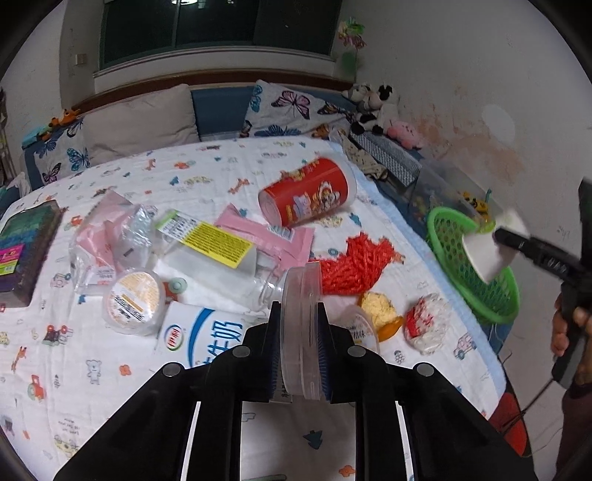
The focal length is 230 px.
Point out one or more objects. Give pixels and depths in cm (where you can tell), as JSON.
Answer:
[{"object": "clear round plastic lid", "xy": [299, 285]}, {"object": "book", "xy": [22, 244]}, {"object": "sealed round tub", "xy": [133, 302], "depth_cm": 16.8}, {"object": "crumpled tissue", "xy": [425, 322], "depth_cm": 19.1}, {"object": "milk carton", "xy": [207, 333], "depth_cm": 15.5}, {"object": "red cup", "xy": [306, 192], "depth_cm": 27.2}]

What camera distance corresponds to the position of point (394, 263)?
0.948ft

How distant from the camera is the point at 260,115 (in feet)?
3.243

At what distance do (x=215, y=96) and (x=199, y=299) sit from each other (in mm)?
1149

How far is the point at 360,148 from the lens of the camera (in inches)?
47.15

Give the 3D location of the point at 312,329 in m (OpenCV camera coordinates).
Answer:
(0.009, 0.040, 0.114)

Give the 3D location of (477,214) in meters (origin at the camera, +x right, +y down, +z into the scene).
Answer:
(0.613, -0.126, 0.580)

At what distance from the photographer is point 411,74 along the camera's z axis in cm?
90.4

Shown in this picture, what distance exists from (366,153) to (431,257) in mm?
939

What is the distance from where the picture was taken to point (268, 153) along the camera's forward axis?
1.502 ft

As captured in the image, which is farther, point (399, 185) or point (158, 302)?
point (399, 185)

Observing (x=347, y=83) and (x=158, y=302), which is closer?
(x=158, y=302)

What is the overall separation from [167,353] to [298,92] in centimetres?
127.4

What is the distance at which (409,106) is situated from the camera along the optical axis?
1023 millimetres

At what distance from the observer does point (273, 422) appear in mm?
149

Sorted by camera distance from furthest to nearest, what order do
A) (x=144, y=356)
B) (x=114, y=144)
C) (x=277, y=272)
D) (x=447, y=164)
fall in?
(x=447, y=164), (x=114, y=144), (x=277, y=272), (x=144, y=356)

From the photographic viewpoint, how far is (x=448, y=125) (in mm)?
837

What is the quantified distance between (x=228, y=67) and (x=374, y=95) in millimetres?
1135
